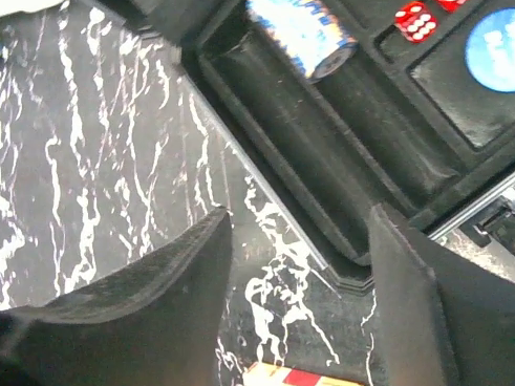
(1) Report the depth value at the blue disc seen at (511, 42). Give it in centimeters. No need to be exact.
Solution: Close to 26 cm.
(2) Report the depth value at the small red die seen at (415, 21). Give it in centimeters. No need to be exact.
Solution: Close to 27 cm.
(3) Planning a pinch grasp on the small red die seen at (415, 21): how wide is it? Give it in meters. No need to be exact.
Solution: It measures about 0.02 m.
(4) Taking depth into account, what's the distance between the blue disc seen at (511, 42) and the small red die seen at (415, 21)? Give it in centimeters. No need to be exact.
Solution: Close to 6 cm.
